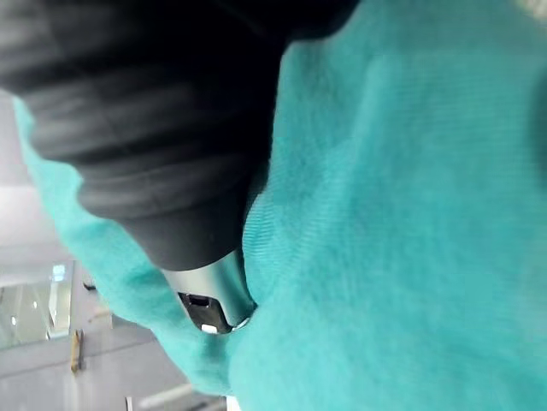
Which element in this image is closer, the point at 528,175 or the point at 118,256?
the point at 528,175

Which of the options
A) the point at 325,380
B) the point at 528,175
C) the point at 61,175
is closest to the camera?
the point at 528,175

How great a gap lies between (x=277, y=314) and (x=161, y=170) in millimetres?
46

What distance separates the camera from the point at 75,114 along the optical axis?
0.158ft

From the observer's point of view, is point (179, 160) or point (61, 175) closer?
point (179, 160)

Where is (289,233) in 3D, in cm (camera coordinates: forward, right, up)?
(6.3, 0.5, -0.5)

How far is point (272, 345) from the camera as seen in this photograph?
7.0cm

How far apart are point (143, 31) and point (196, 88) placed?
11 millimetres

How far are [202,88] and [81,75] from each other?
0.064ft

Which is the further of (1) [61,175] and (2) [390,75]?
(1) [61,175]

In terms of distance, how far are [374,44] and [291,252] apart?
45mm

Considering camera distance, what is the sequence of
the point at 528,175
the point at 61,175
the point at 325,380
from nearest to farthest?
the point at 528,175
the point at 325,380
the point at 61,175

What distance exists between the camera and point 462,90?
4.2 cm

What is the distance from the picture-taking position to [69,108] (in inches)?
1.86

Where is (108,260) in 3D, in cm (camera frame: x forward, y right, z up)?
(9.4, -5.7, -1.7)

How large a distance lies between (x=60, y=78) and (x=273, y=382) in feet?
0.272

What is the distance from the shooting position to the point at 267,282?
7.2 centimetres

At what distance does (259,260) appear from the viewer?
7.1 cm

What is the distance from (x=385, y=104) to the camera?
0.047m

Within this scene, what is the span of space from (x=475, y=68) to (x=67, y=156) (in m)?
0.076

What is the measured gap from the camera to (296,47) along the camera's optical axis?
5.2 cm

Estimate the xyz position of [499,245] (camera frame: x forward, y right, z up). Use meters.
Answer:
(0.041, 0.037, -0.005)

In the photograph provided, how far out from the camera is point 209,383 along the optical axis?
0.363 feet
